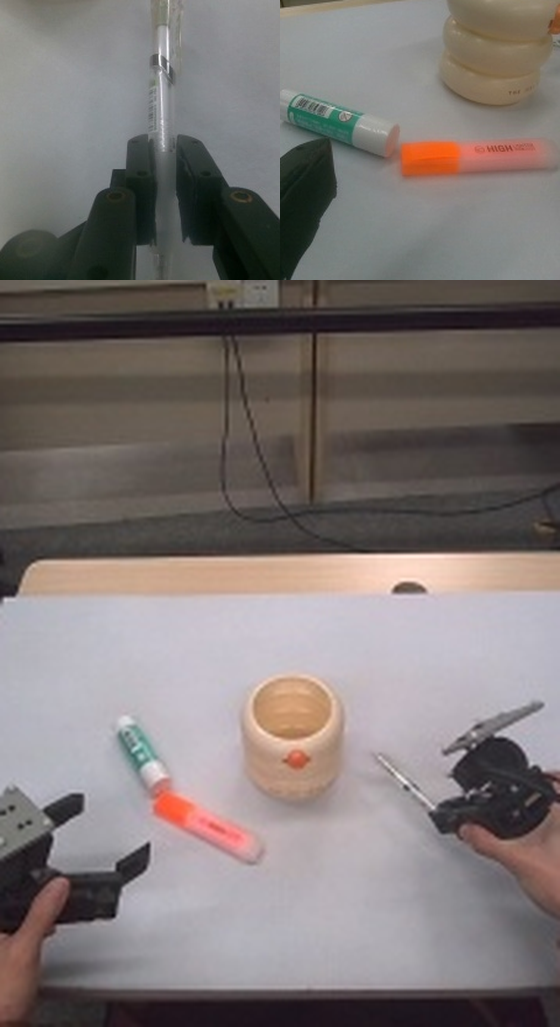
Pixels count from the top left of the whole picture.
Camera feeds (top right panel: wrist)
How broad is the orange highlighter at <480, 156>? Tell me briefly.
Around 2.1 centimetres across.
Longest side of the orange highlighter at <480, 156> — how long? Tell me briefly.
Roughly 11.5 centimetres.
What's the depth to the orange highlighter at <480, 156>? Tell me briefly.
I'd say 18.7 centimetres.
